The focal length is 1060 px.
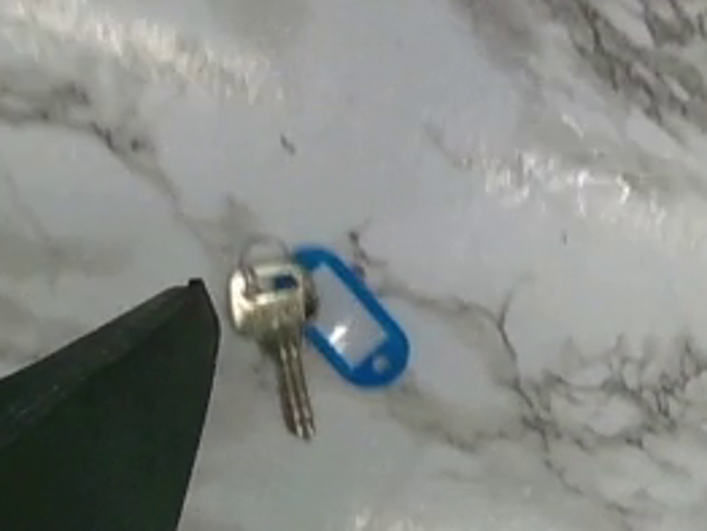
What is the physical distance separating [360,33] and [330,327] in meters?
0.087

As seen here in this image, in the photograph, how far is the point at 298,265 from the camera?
316 millimetres

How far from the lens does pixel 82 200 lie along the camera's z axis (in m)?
0.305

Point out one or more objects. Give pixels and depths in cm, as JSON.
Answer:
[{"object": "blue key", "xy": [327, 343], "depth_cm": 31.9}]

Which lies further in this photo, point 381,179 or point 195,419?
point 381,179

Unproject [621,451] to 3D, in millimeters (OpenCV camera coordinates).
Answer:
(88, 61, 342)

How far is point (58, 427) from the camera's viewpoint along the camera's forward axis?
10.8 centimetres

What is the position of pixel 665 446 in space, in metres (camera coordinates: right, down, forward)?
(0.103, 0.060, 0.345)

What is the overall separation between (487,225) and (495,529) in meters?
0.096

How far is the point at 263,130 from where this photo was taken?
1.021 ft

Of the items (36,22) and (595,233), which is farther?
(595,233)

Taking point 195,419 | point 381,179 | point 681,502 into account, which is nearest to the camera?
point 195,419

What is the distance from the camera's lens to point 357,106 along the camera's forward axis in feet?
1.034

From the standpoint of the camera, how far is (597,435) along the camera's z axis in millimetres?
340

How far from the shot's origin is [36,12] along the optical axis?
297 mm

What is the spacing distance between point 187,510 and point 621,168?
0.167 meters

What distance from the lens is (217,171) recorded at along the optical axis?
12.21 inches

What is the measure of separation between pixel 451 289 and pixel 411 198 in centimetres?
3.1
